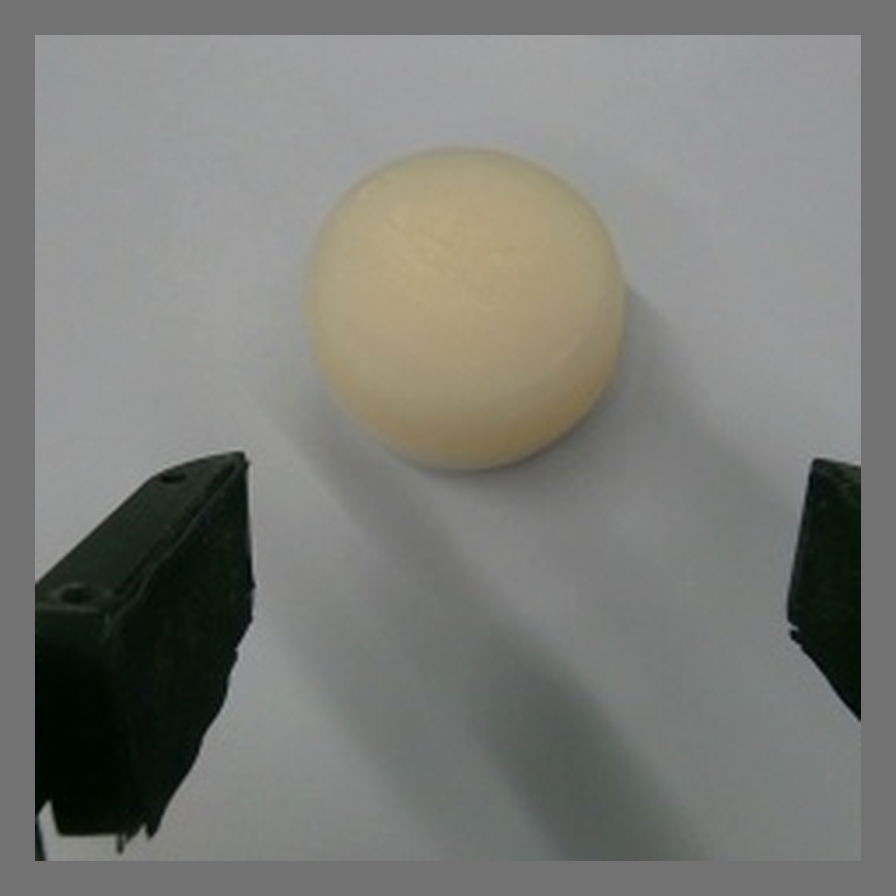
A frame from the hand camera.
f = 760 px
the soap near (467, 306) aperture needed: 6.5 centimetres
